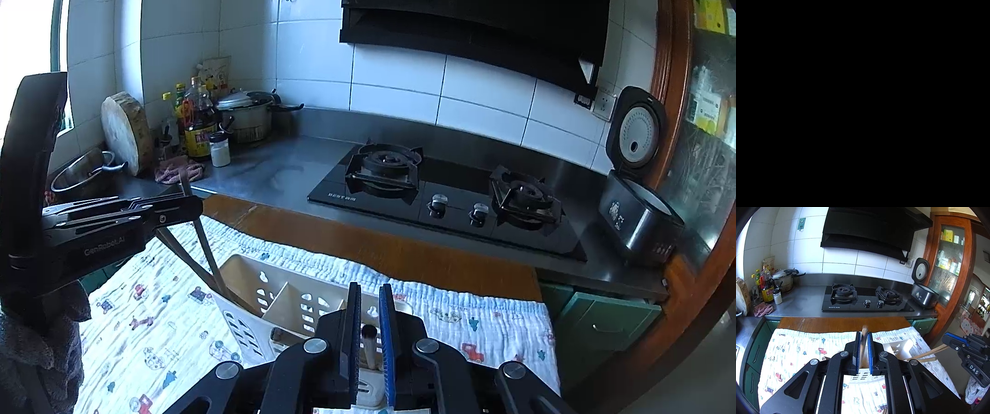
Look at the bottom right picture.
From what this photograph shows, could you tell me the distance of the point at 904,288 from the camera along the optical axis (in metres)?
1.17

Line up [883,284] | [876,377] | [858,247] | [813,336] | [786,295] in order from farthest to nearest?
1. [883,284]
2. [858,247]
3. [786,295]
4. [813,336]
5. [876,377]

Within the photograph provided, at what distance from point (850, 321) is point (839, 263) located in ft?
2.07

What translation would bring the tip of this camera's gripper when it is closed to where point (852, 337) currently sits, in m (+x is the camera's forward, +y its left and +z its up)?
(0.284, 0.049, -0.084)

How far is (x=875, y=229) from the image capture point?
25.53 inches

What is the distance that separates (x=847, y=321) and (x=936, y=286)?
3.687 ft

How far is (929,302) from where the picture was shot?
821 millimetres

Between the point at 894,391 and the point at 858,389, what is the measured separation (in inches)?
10.89

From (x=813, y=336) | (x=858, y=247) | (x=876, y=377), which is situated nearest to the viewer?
(x=876, y=377)

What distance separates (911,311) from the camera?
0.78m

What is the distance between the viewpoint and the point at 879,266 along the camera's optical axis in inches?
38.13

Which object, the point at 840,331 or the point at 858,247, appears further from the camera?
the point at 858,247

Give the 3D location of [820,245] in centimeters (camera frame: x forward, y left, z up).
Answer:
(69.3, 40.8, 59.8)

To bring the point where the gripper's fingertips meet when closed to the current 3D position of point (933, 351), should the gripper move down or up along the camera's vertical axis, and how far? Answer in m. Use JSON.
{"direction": "down", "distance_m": 0.059}

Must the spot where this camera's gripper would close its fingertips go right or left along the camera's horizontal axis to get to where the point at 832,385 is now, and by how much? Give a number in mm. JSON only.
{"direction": "left", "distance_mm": 19}

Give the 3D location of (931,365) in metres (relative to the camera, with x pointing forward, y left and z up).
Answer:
(0.322, -0.313, -0.258)

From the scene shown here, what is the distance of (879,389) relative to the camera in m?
0.24

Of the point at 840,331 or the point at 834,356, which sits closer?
the point at 834,356

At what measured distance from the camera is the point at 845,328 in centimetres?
46.3

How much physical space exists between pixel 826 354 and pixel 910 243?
1174mm

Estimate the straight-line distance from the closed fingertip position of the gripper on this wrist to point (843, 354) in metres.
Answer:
0.06

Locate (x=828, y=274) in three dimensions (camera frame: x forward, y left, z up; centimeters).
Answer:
(85.9, 34.7, 34.4)

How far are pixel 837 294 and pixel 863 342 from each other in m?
0.65

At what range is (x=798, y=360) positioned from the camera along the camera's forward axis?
261 mm

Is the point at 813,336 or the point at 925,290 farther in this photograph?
the point at 925,290

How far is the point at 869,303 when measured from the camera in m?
0.71

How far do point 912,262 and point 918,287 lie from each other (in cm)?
38.1
